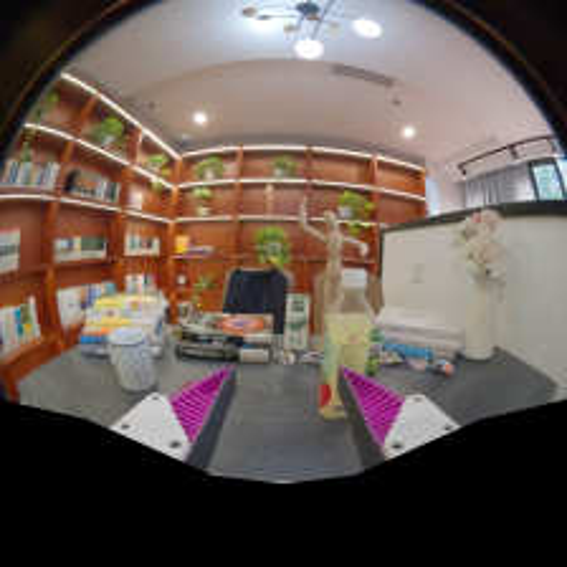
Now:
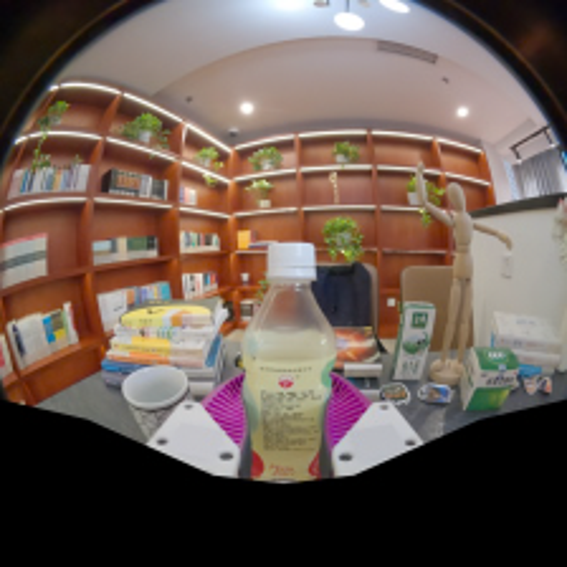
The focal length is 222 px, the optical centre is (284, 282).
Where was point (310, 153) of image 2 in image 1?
[250, 165]
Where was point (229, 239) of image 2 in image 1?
[168, 243]
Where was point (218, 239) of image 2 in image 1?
[159, 242]
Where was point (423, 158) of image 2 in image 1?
[360, 174]
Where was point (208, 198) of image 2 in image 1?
[153, 203]
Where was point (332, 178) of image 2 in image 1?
[268, 190]
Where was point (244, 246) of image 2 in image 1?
[181, 251]
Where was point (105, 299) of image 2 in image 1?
[62, 296]
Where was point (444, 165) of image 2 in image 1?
[379, 181]
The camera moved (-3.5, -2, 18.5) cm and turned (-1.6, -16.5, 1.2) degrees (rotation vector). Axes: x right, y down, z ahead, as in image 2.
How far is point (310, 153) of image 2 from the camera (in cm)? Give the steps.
Match in image 1: (250, 165)
Lens distortion: too large to triangulate
Estimated depth ~ 217.7 cm
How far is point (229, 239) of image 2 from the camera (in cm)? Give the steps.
Match in image 1: (168, 243)
Lens distortion: too large to triangulate
Estimated depth ~ 253.4 cm
